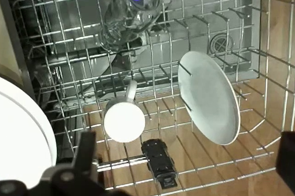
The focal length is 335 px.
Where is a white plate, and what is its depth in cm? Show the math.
Location: (209, 97)
Opposite edges: (186, 52), (231, 143)
Apparent size = √((231 - 186)² + (143 - 52)²) = 102 px
Actual size ≈ 20.1 cm
Depth = focal length · actual size / apparent size = 335 · 20.1 / 102 = 66.0 cm
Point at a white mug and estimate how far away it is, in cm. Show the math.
Location: (124, 121)
Opposite edges: (102, 117), (140, 108)
Apparent size = √((140 - 102)² + (117 - 108)²) = 39 px
Actual size ≈ 7.5 cm
Depth = focal length · actual size / apparent size = 335 · 7.5 / 39 = 64.4 cm
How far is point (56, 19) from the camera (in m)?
0.665
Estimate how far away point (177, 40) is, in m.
0.714
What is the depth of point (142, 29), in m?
0.657
